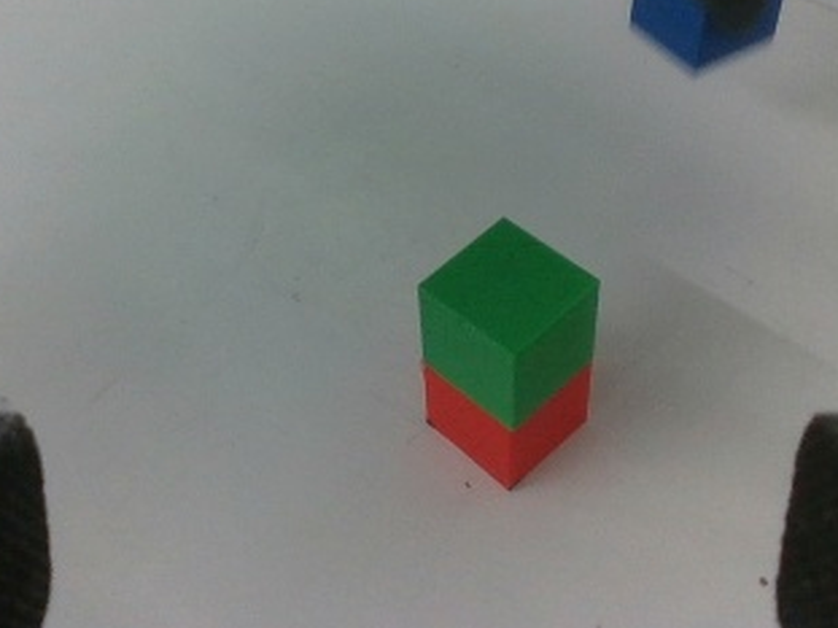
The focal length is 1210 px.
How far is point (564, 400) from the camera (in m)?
0.497
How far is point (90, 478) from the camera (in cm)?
52.8
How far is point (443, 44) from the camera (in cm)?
72.4
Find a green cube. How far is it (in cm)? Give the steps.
Position in the image: (505, 300)
Opposite edges: (448, 380), (566, 261)
Size in pixels = sqrt((566 - 448)^2 + (380 - 261)^2) = 168 px
Physical size ≈ 6.7 cm
Depth = focal length * physical size / size in pixels = 1210 * 6.7 / 168 = 48.3 cm
